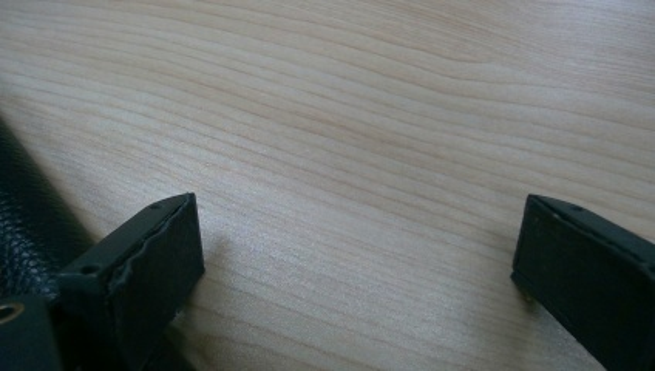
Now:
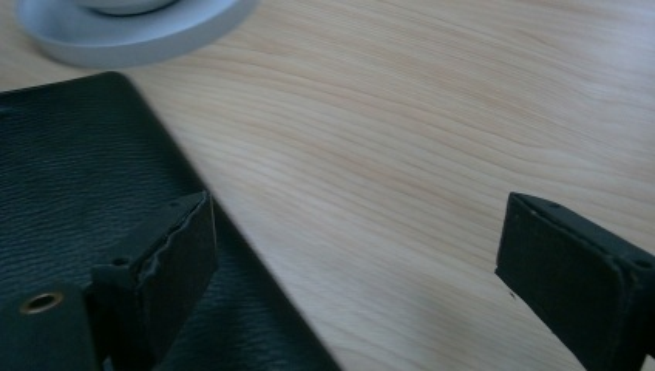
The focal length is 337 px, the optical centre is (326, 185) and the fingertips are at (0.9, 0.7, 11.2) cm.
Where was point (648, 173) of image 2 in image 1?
[600, 84]
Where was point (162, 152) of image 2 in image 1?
out of view
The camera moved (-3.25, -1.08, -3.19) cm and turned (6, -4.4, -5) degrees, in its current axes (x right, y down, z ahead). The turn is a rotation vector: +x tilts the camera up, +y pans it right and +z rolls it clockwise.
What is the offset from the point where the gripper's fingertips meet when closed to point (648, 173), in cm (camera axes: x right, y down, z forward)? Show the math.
Same point in image 1: (600, 84)
Lens distortion: small
With the camera's turn undone = (600, 84) rotated by (-6, 4.4, 5) degrees = (646, 142)
Disparity in y = 142 - 173 = -31 px
Pixels from centre = 142 - 185 = -43 px
Depth = (focal length · move down - pixels from centre · move ahead) / disparity = (337 · (-1.08) - (-43) · (-3.19)) / (-31) = (-363.96 - 137.17) / (-31) = -501.13 / (-31) = 16.2 cm
Right of the camera = (x - centre x) · depth / focal length = (648 - 326) · 16.2 / 337 = 15.5 cm
Down from the camera = (y - centre y) · depth / focal length = (173 - 185) · 16.2 / 337 = -0.6 cm
From the fingertips = (right, down, depth) - fingertips = (15.5, -0.6, 16.2) - (0.9, 0.7, 11.2) = (14.6, -1.3, 5.0) cm
Between the fingers? no
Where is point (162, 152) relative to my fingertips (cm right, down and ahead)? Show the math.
Same point in image 1: out of view, so can't triangulate
Depth by eye ≈ 14.3 cm
Right of the camera = (x - centre x) · depth / focal length = (162 - 326) · 14.3 / 337 = -7.0 cm
Down from the camera = (y - centre y) · depth / focal length = (152 - 185) · 14.3 / 337 = -1.4 cm
From the fingertips = (right, down, depth) - fingertips = (-7.0, -1.4, 14.3) - (0.9, 0.7, 11.2) = (-7.9, -2.1, 3.1) cm
Between the fingers? no
